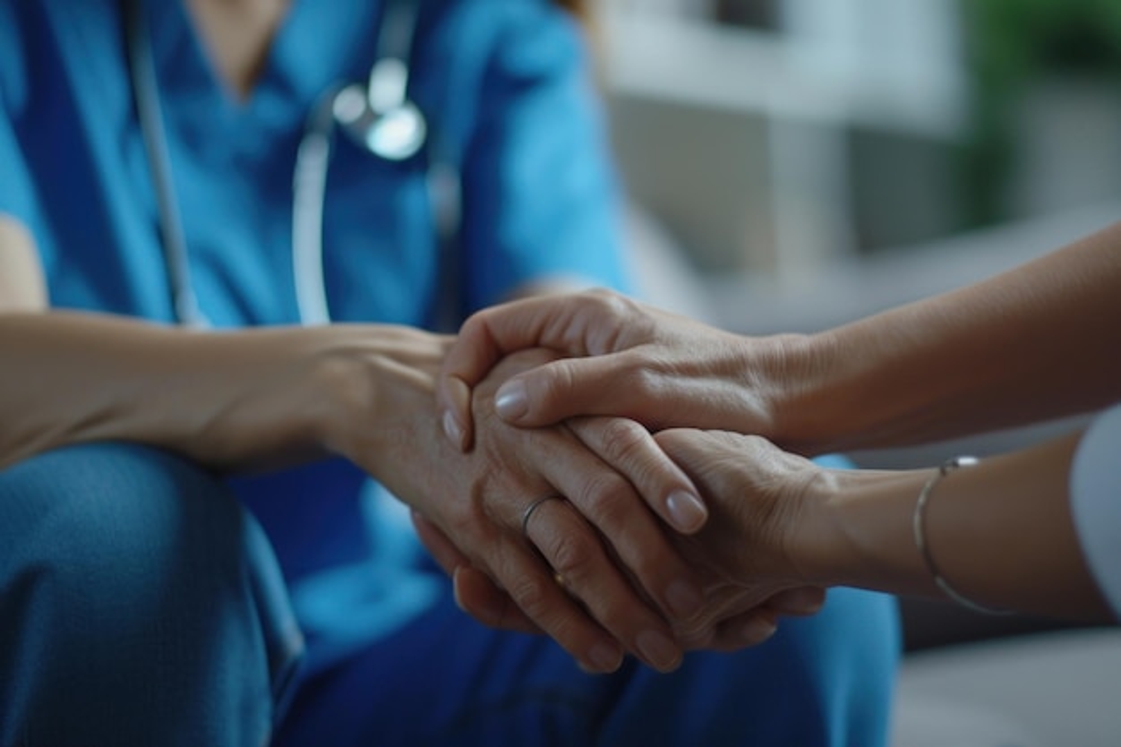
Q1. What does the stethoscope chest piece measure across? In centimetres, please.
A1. 4.6 cm

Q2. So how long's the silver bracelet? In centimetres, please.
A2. 5.5 cm

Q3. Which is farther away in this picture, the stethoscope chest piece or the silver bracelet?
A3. The stethoscope chest piece

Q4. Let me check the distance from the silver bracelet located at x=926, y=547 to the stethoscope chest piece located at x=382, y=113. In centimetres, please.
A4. 55.8 cm

